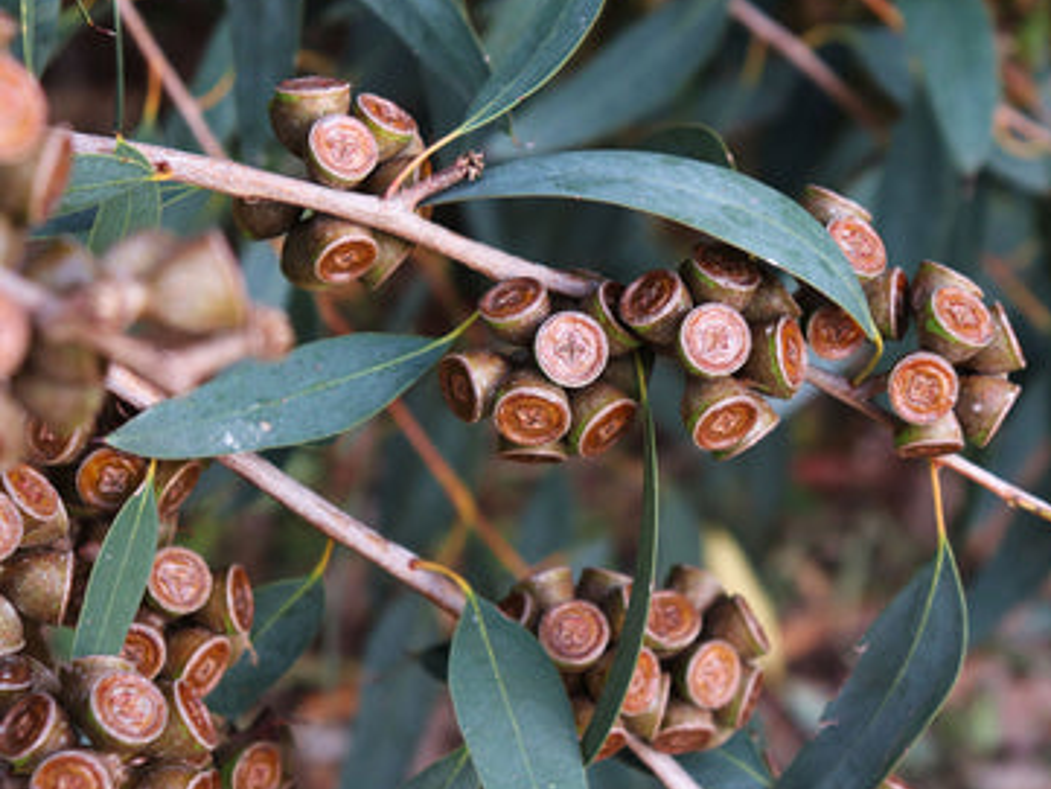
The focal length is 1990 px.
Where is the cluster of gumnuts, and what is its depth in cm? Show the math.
Pixel: (671, 662)
Edge pixels: (508, 595), (758, 694)
Apparent size = √((758 − 508)² + (694 − 595)²) = 269 px
Actual size ≈ 4.3 cm
Distance from the camera = focal length × actual size ÷ apparent size = 1990 × 4.3 ÷ 269 = 31.8 cm
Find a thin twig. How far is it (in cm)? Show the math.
Pixel: (336, 205)
Edge pixels: (74, 135), (592, 280)
Apparent size = √((592 − 74)² + (280 − 135)²) = 538 px
Actual size ≈ 7.6 cm
Distance from the camera = focal length × actual size ÷ apparent size = 1990 × 7.6 ÷ 538 = 28.1 cm
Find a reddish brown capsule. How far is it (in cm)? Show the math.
Pixel: (778, 359)
Edge pixels: (772, 394), (781, 318)
Apparent size = √((781 − 772)² + (394 − 318)²) = 77 px
Actual size ≈ 1.1 cm
Distance from the camera = focal length × actual size ÷ apparent size = 1990 × 1.1 ÷ 77 = 28.4 cm
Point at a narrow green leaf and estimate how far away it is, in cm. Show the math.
Pixel: (688, 205)
Edge pixels: (443, 193), (857, 280)
Apparent size = √((857 − 443)² + (280 − 193)²) = 423 px
Actual size ≈ 6.0 cm
Distance from the camera = focal length × actual size ÷ apparent size = 1990 × 6.0 ÷ 423 = 28.2 cm
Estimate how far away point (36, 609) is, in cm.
28.5
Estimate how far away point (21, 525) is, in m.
0.278
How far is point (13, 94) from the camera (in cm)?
21.6
